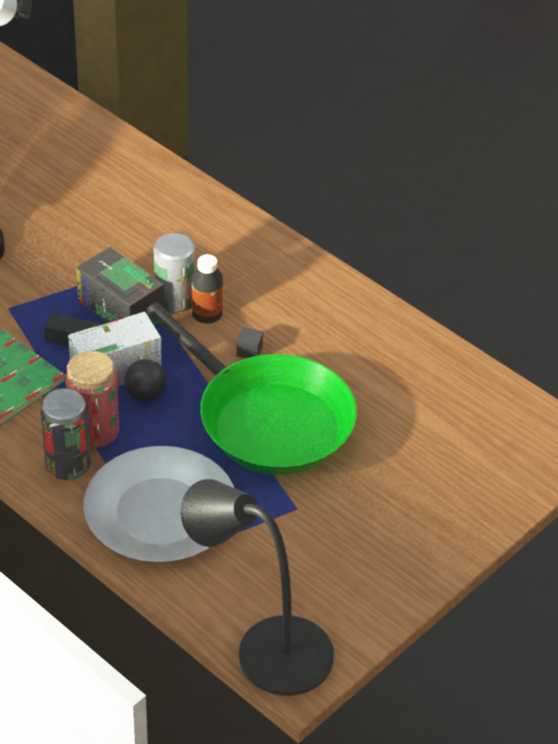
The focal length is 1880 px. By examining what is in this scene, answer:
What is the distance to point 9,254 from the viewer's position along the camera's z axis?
318.5 centimetres

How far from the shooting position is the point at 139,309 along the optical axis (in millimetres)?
3012

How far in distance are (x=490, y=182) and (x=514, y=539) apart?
185.7 centimetres

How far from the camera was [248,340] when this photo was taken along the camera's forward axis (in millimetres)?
3004

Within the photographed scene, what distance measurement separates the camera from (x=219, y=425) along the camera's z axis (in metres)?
2.910

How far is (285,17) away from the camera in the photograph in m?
4.947

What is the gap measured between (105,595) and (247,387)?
777mm

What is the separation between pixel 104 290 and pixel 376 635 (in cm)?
75.7

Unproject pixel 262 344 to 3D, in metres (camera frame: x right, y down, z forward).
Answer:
(-0.026, -0.044, 3.039)

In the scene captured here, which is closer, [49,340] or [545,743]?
[49,340]

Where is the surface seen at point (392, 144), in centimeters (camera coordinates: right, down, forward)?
(27.7, -55.4, 457.6)

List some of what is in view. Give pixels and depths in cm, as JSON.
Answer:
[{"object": "plate", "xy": [147, 501], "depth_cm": 279.5}, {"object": "pan", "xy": [270, 407], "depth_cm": 294.0}]

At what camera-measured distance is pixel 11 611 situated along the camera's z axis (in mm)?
2204

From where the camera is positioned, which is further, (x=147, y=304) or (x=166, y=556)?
(x=147, y=304)

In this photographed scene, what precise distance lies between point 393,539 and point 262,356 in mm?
387

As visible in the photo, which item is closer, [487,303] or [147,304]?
[147,304]

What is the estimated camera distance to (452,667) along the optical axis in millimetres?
3474

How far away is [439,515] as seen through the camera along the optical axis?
279.9 cm
